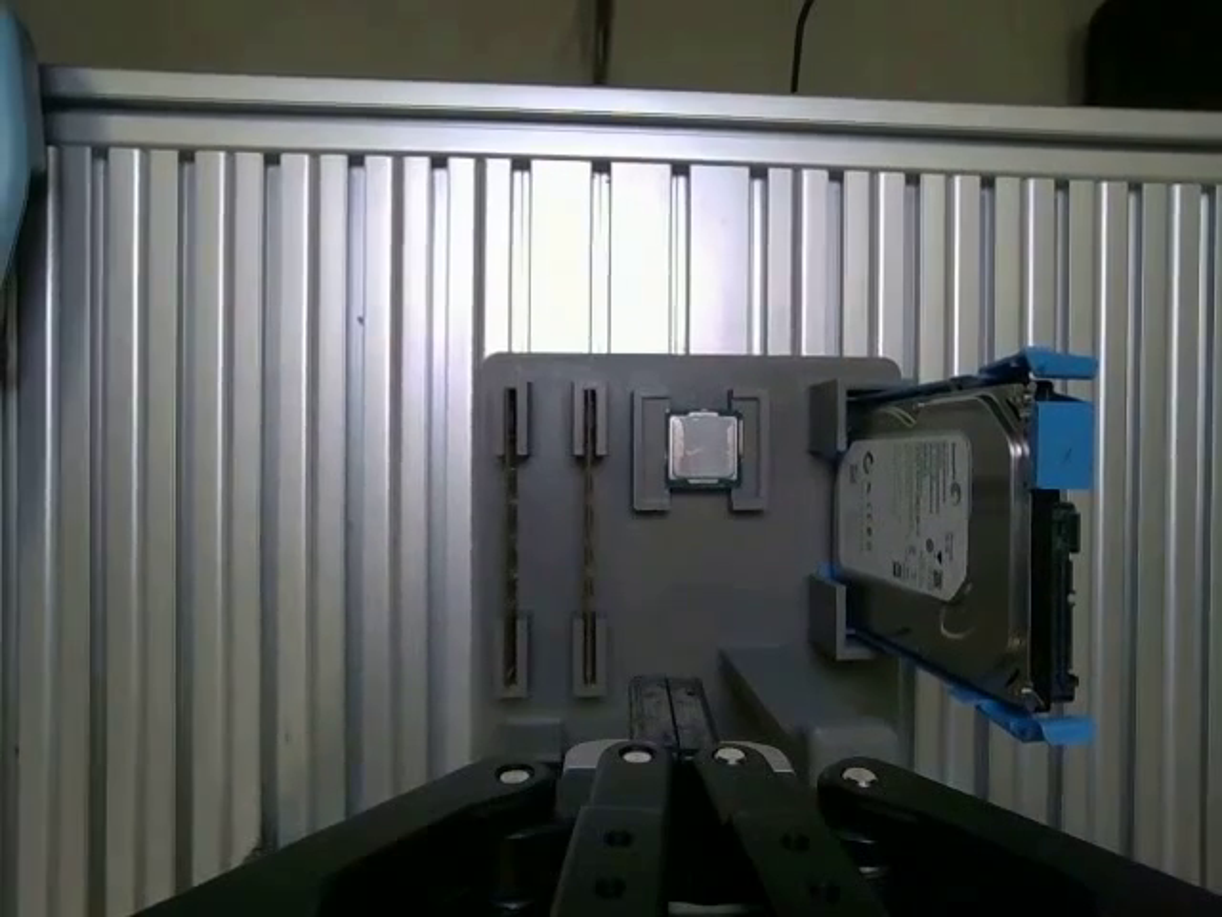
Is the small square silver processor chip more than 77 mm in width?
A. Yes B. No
B
